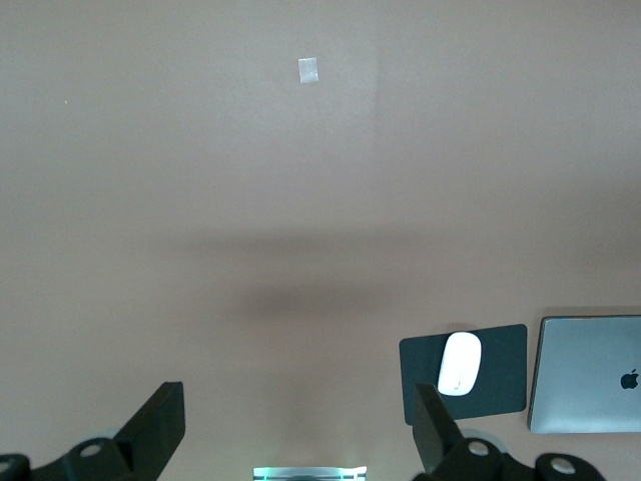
Does a push to the right in the image carry the laptop toward or away from the white mouse?
away from
If the camera pans right, will the white mouse drift toward the middle of the frame?
yes
To get the laptop out of the picture by the longest sideways route, do I slide it left or right?
left
